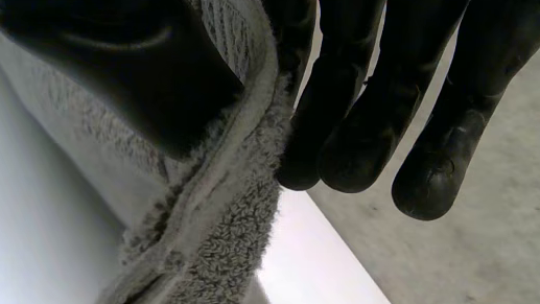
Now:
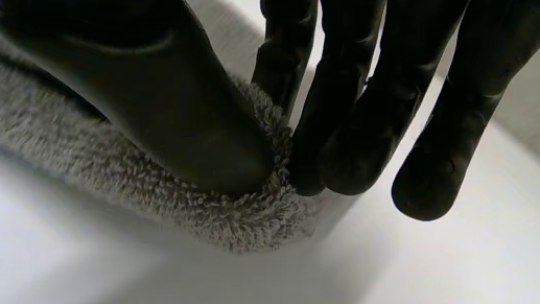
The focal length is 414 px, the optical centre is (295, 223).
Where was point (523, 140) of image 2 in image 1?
out of view
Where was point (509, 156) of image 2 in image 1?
out of view
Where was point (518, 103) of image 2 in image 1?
[410, 291]
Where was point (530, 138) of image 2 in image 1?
out of view
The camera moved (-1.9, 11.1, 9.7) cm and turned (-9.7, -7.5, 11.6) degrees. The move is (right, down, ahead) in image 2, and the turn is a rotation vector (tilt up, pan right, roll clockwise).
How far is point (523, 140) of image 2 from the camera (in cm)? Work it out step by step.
Match in image 1: out of view, so can't triangulate
Estimated depth ≈ 55.6 cm
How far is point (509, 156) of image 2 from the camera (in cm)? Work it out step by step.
Match in image 1: out of view, so can't triangulate
Estimated depth ≈ 49.8 cm
